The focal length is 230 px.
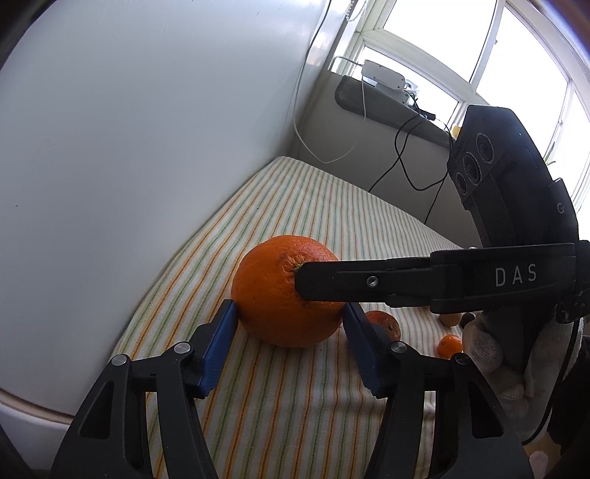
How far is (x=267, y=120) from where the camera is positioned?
246 millimetres

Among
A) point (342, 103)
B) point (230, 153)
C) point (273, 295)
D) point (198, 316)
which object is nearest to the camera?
point (273, 295)

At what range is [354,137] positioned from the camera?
478 mm

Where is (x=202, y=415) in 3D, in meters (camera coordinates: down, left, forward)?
(0.089, 0.046, 0.086)

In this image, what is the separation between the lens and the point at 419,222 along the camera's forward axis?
0.37m

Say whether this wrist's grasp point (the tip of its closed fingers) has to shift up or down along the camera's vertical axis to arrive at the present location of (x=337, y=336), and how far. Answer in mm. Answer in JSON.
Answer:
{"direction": "down", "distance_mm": 32}

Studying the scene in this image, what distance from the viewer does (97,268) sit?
7.8 cm

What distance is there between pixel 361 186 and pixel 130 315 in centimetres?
55.0

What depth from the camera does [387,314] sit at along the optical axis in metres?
0.15

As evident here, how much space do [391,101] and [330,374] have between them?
0.55 m

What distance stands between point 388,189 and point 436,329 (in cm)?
42.8

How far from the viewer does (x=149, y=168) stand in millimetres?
94

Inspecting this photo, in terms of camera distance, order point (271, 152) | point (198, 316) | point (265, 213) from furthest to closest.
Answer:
point (271, 152) > point (265, 213) > point (198, 316)

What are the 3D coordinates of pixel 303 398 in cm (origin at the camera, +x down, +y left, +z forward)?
(9.1, -0.7, 11.1)

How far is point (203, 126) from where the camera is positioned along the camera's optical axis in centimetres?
12.4

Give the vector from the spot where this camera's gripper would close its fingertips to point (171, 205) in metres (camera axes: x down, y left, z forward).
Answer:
(-0.060, 0.078, 0.002)

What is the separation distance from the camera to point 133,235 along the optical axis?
0.335ft

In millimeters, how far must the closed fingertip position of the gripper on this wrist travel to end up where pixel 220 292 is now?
52

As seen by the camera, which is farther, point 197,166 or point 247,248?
point 247,248

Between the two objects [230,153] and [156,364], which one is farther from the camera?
[230,153]

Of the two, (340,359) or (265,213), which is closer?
(340,359)

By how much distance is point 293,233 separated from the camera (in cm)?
22.7

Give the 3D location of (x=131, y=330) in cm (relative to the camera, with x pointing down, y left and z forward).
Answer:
(5.3, 9.9, 10.7)

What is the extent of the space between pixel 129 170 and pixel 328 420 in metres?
0.17

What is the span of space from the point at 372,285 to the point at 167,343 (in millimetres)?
116

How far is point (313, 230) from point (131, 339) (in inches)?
7.79

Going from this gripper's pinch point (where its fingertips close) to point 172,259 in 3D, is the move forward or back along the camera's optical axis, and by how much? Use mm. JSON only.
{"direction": "forward", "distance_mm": 32}
